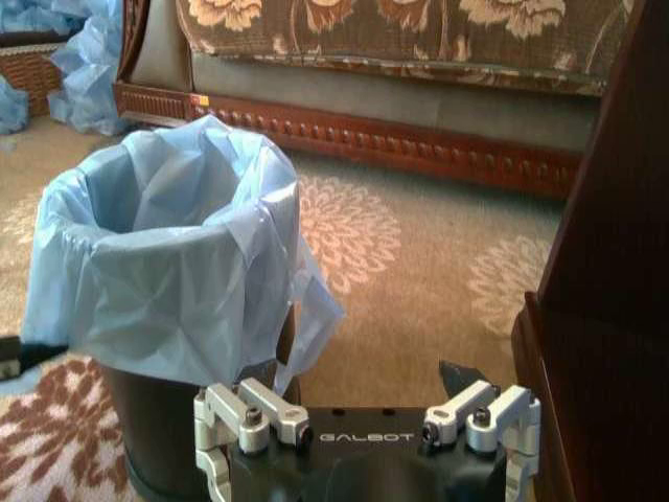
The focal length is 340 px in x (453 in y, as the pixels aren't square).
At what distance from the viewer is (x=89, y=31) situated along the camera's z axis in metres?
1.132

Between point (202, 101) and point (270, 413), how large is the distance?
3.146 ft

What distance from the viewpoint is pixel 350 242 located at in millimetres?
780

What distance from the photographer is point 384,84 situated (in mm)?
814

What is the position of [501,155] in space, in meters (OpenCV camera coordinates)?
(0.388, -0.181, 0.802)

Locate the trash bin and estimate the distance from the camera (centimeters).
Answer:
(157, 428), 32.9 centimeters

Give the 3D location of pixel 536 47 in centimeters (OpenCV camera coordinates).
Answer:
(37.5, -29.6, 63.5)

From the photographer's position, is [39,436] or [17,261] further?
[17,261]

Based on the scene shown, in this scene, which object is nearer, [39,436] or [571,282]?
[39,436]

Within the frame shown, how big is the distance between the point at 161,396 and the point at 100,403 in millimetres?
235

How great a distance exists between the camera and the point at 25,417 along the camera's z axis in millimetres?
450

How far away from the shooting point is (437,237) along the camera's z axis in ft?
2.623

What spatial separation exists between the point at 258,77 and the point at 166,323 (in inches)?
29.11

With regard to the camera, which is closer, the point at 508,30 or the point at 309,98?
the point at 508,30

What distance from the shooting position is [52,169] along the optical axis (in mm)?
967

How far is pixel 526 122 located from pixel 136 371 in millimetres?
830

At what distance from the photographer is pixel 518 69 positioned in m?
0.653

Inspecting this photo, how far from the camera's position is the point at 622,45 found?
15.63 inches
